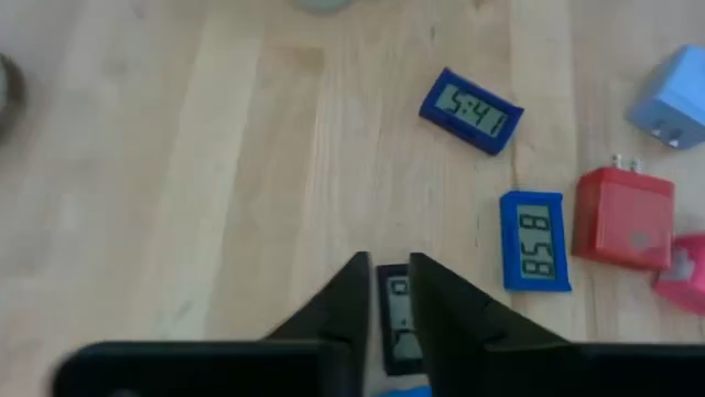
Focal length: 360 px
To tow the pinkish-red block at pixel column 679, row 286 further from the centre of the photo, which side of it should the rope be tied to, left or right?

right

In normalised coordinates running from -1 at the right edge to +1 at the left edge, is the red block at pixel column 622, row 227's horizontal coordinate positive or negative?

negative

